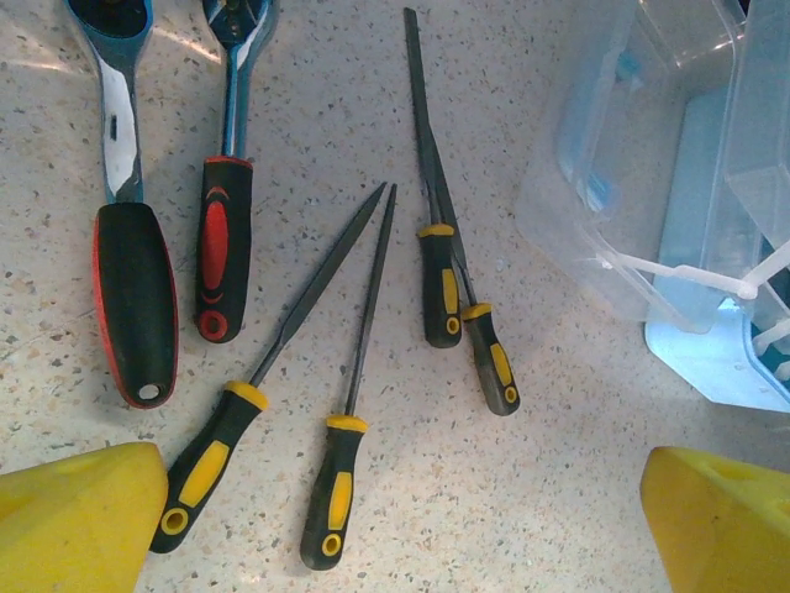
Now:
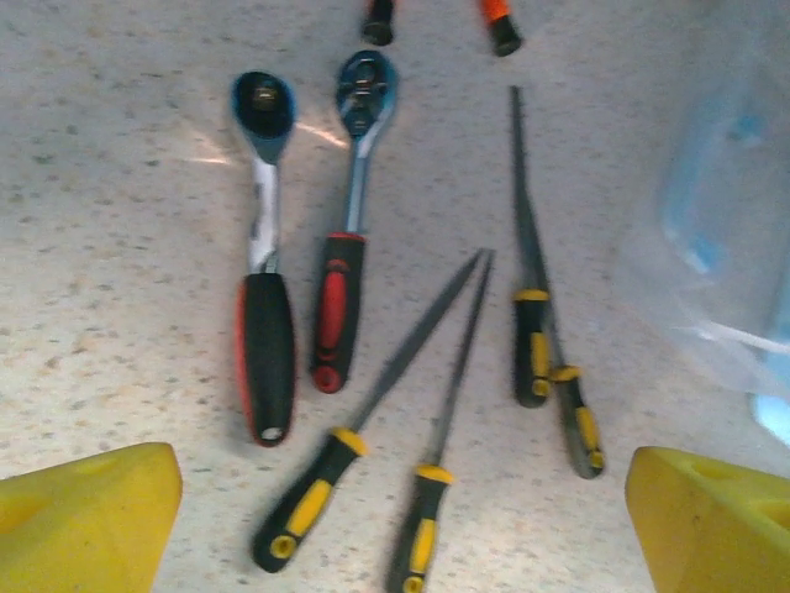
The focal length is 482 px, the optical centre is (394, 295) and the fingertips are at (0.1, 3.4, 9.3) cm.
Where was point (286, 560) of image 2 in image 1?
[181, 536]
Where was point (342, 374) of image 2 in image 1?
[233, 322]
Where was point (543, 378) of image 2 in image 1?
[456, 316]
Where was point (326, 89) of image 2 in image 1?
out of view
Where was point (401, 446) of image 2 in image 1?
[308, 398]
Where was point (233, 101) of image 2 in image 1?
out of view
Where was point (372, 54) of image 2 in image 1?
out of view
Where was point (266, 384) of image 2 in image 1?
[138, 338]
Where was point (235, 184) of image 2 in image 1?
[79, 97]
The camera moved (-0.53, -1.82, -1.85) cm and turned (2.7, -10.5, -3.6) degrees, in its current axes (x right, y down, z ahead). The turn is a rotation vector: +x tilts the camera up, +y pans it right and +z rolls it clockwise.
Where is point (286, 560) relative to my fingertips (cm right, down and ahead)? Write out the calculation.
Same point in image 1: (181, 536)
Lens distortion: small, but the shift is too small to rely on once the turn is undone
Estimated depth ≈ 18.4 cm
Right of the camera = (x − centre x) × depth ÷ focal length = (286 − 394) × 18.4 ÷ 482 = -4.1 cm
Down from the camera = (y − centre y) × depth ÷ focal length = (560 − 295) × 18.4 ÷ 482 = 10.1 cm
Offset = (right, down, depth) − fingertips = (-4.1, 10.1, 18.4) − (0.1, 3.4, 9.3) = (-4.2, 6.7, 9.1) cm
Would closing now pinch that exact spot? no
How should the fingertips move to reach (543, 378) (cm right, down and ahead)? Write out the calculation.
Same point in image 1: (456, 316)
Lens distortion: small
Without the rotation = (456, 316) rotated by (-2.7, 10.5, 3.6) degrees = (547, 347)
Shift in y = 347 − 378 = -31 px
Pixels from centre = 347 − 295 = 52 px
Depth = (focal length × move down − pixels from centre × move ahead) ÷ shift = (482 × (-1.82) − 52 × (-1.85)) ÷ (-31) = (-877.24 − (-96.2)) ÷ (-31) = -781.04 ÷ (-31) = 25.2 cm
Right of the camera = (x − centre x) × depth ÷ focal length = (543 − 394) × 25.2 ÷ 482 = 7.8 cm
Down from the camera = (y − centre y) × depth ÷ focal length = (378 − 295) × 25.2 ÷ 482 = 4.3 cm
Offset = (right, down, depth) − fingertips = (7.8, 4.3, 25.2) − (0.1, 3.4, 9.3) = (7.7, 0.9, 15.9) cm
Would closing now pinch that exact spot? no
